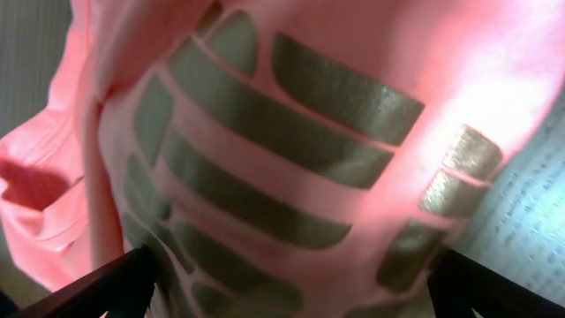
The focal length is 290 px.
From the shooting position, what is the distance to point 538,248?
0.094 m

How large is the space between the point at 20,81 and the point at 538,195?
10.91 inches

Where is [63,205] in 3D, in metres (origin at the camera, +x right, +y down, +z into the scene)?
(-0.120, 0.025, 0.153)

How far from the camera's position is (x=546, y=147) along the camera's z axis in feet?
0.288

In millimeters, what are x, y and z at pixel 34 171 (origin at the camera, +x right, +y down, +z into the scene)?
(-153, 7, 173)

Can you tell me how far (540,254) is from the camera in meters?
0.094

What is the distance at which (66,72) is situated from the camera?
16.5 cm

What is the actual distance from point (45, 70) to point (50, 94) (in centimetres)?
1.5

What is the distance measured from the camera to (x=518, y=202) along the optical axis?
0.306ft

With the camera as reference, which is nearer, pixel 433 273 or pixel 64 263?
pixel 433 273

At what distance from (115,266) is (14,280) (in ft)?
0.825

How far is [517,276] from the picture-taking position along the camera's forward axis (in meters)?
0.097

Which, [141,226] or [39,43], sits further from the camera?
[39,43]

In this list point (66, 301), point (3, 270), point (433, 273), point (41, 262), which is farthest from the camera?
point (3, 270)

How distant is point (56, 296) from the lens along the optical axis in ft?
0.206

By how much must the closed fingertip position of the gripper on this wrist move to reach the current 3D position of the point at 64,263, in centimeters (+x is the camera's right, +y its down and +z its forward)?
(-12.5, 2.5, 6.6)

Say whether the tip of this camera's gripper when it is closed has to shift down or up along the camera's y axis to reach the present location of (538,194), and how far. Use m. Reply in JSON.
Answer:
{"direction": "up", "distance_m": 0.022}

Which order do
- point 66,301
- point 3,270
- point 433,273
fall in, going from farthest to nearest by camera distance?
1. point 3,270
2. point 433,273
3. point 66,301

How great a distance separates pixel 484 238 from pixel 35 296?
312 millimetres

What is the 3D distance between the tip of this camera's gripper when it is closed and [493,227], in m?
0.073

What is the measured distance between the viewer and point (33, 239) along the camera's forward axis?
0.157m

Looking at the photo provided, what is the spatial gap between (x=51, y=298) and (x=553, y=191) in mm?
140

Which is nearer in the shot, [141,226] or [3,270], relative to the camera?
[141,226]

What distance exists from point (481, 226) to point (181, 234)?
0.099m

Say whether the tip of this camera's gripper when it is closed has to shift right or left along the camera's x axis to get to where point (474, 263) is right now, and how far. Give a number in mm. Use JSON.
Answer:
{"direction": "right", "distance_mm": 52}

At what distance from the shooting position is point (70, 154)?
17.7 centimetres

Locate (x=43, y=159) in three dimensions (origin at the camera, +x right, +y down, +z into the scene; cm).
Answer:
(-15.1, 0.0, 17.7)
